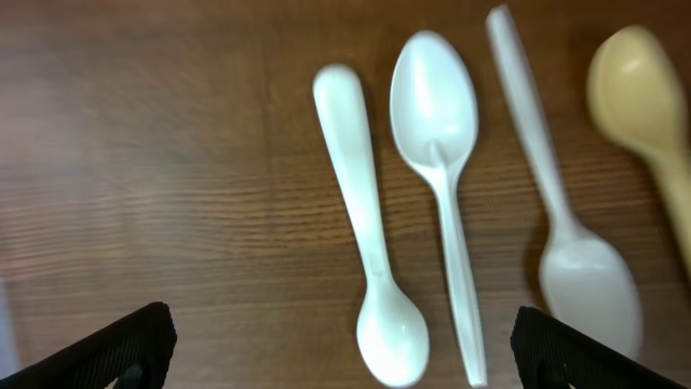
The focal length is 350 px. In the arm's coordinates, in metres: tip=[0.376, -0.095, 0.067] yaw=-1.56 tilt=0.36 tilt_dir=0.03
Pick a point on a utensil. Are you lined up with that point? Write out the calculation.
Utensil: pixel (392, 327)
Spot straight below the gripper: (343, 254)
Gap right in the picture ≈ 0.024 m
Gap up in the picture ≈ -0.034 m
Picture right, in the arm's axes = (cos(yaw), sin(yaw)) = (cos(-1.56), sin(-1.56)) = (0.011, -1.000)
Picture up, in the arm's axes = (-sin(yaw), cos(yaw)) = (1.000, 0.011)
Move = gap right × picture right + gap up × picture up = 0.024 × (0.011, -1.000) + (-0.034) × (1.000, 0.011) = (-0.034, -0.024) m
Target = tip + move = (0.376, -0.095) + (-0.034, -0.024) = (0.342, -0.119) m
Distance to move = √((-0.034)² + (-0.024)²) = 0.042 m
Lined up (within 0.02 m)? 0.042 ≥ 0.02, so no
